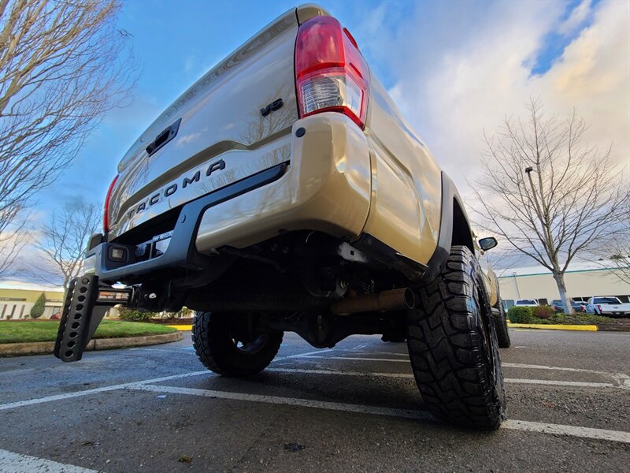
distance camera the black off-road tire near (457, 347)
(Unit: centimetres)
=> 160.3 cm.
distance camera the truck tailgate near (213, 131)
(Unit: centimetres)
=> 159.3 cm.
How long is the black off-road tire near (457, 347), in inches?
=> 31.1 in.
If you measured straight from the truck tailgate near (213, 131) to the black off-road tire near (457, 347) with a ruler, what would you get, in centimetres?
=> 139.5 cm.
